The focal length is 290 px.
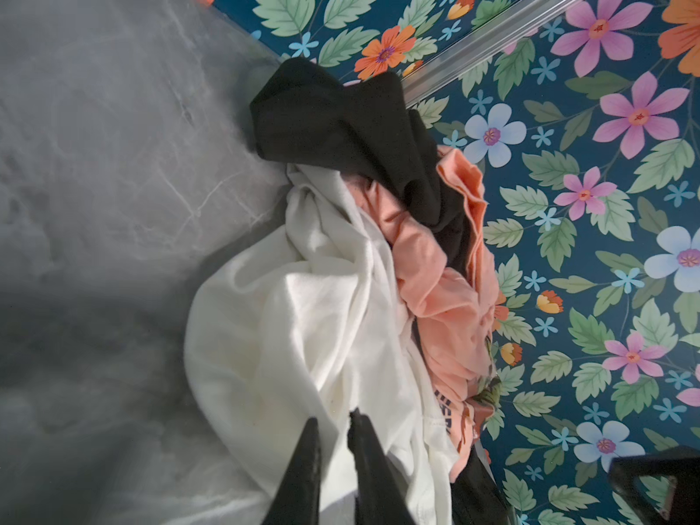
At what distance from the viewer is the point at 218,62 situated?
7.44 inches

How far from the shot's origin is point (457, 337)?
18.7cm

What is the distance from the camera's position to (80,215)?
9.7cm

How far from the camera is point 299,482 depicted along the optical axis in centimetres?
6.1

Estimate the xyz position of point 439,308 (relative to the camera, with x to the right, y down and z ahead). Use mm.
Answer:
(57, 28, 189)

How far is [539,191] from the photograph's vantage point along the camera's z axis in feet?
1.521

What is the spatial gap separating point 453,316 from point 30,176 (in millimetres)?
202

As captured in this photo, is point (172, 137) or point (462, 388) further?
point (462, 388)

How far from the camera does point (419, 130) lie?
0.205 metres

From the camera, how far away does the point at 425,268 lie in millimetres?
191

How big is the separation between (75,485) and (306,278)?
0.308 feet

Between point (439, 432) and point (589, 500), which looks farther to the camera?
point (589, 500)

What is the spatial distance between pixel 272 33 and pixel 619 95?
0.458m

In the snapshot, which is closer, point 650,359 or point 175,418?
point 175,418

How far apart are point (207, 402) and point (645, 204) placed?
572mm

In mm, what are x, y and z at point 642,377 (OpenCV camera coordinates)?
(442, 163, 454)

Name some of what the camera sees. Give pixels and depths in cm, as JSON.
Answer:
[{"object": "floral wall", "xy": [619, 228], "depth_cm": 43.4}, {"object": "black garment", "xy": [347, 123], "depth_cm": 16.2}, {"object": "peach garment", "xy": [437, 281], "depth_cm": 19.1}]

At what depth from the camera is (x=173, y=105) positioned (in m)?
0.146
